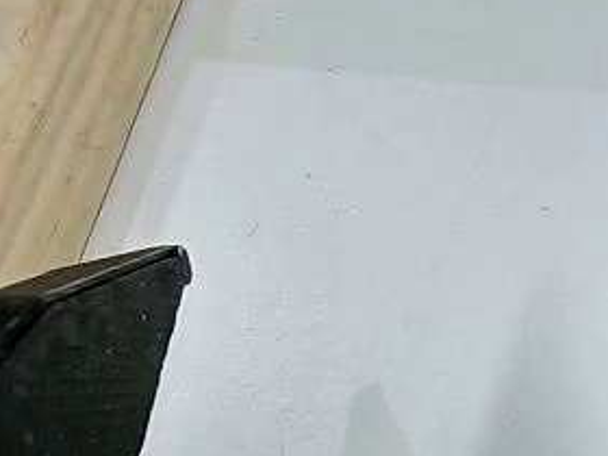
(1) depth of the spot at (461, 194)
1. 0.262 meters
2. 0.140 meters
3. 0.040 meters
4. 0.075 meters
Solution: 2
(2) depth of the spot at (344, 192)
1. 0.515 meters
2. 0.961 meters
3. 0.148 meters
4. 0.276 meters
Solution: 3
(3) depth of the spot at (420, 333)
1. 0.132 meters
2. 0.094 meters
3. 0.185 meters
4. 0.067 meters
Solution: 1
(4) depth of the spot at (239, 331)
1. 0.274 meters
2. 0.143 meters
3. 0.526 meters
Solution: 2
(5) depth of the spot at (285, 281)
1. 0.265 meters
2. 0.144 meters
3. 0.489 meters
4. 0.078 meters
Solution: 2
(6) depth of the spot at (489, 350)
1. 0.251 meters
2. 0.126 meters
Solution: 2
